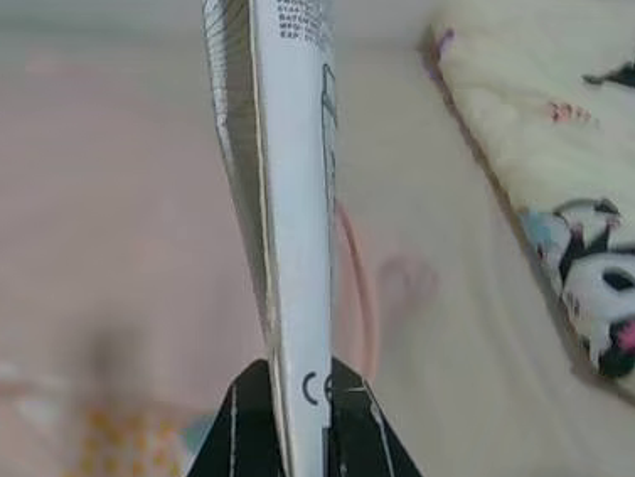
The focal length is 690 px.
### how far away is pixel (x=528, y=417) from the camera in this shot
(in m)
0.492 m.

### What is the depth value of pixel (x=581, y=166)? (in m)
0.656 m.

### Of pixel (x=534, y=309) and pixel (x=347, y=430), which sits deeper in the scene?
Pixel (x=534, y=309).

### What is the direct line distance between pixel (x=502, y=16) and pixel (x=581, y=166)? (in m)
0.283 m.

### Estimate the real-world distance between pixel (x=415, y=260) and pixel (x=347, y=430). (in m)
0.438 m.

